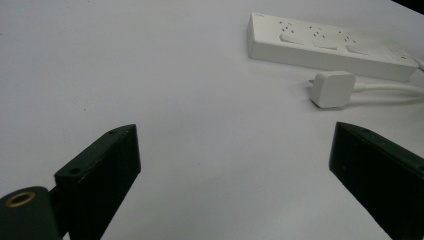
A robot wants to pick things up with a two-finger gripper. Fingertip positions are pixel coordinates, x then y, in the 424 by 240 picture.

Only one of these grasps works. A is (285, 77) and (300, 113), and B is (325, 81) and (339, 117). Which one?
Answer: B

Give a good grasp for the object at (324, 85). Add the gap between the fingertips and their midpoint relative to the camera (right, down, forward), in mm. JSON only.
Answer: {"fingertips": [[290, 88], [358, 93]], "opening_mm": 81, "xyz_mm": [124, -32, 236]}

